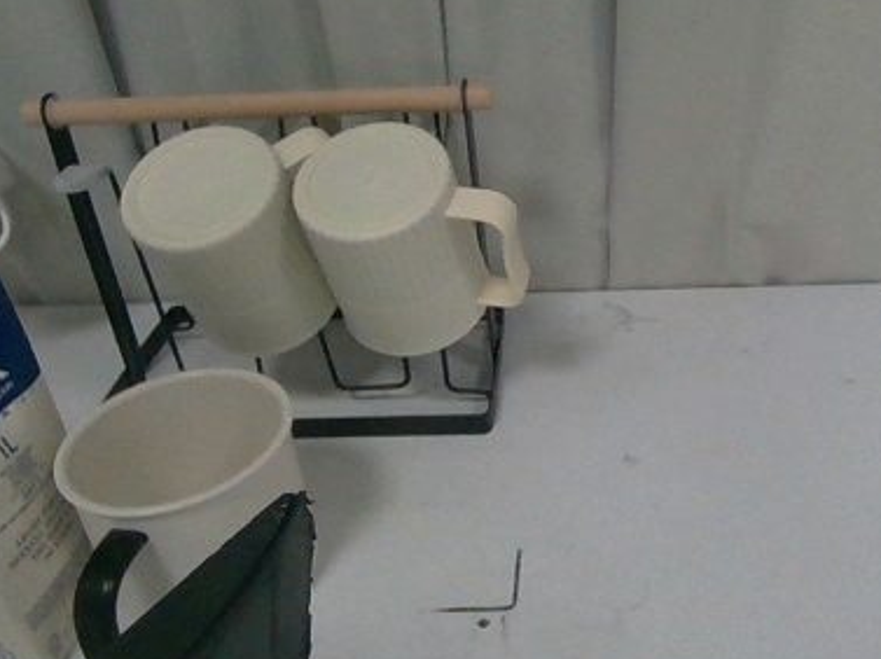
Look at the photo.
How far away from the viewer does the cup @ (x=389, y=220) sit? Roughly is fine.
~0.42 m
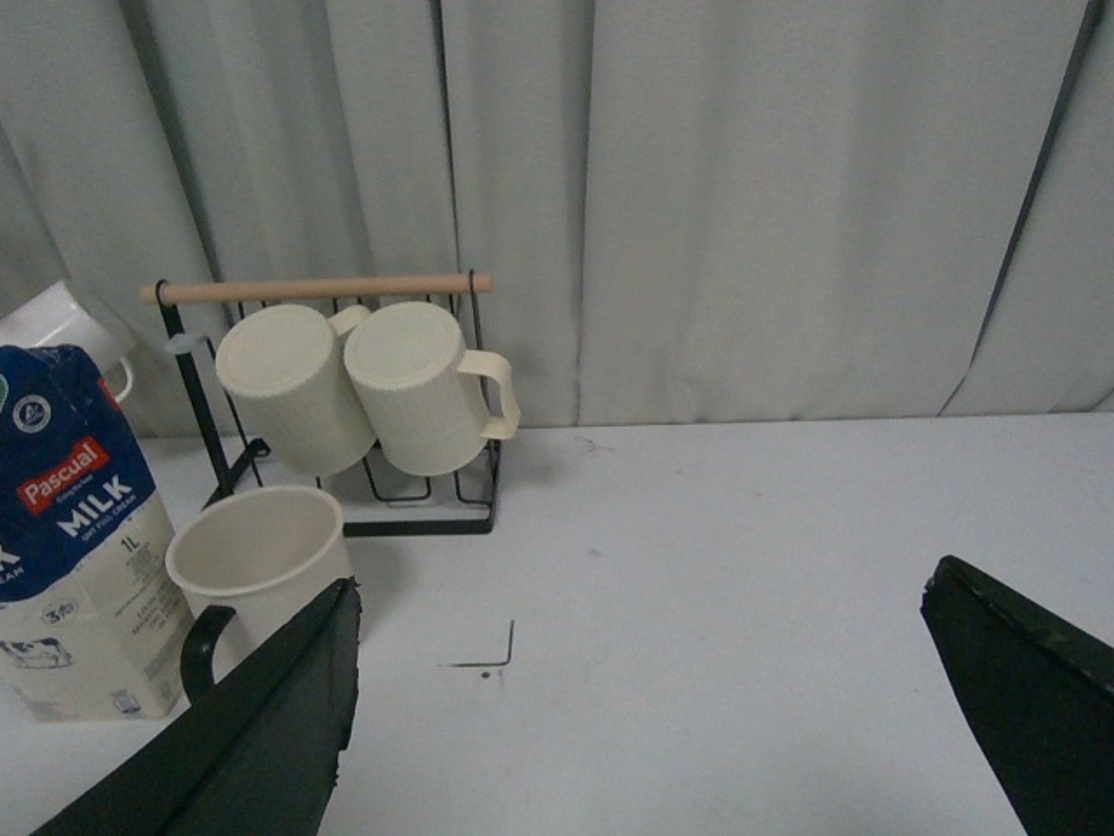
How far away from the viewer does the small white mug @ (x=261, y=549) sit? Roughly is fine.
~0.44 m
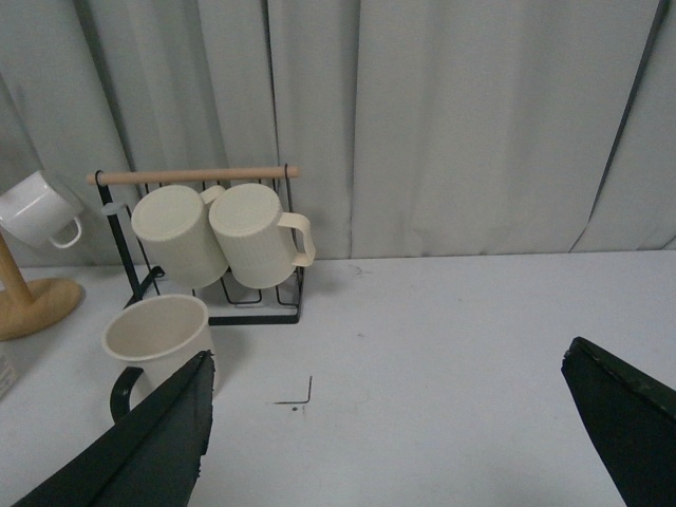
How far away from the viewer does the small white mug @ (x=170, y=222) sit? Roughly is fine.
~0.43 m
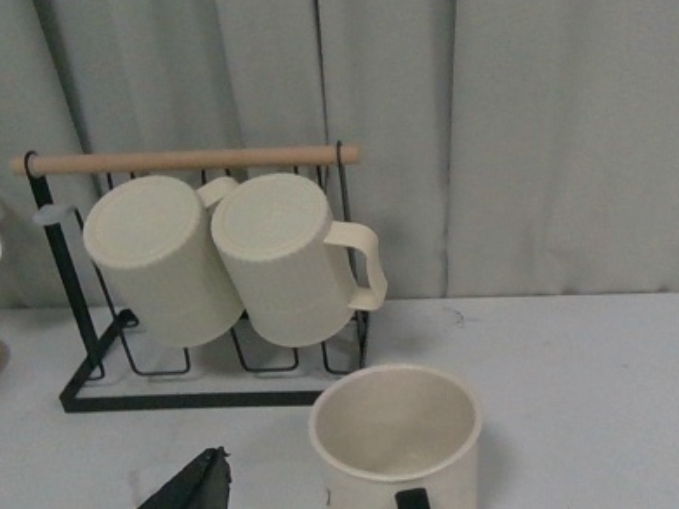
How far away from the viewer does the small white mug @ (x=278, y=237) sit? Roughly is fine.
~0.43 m
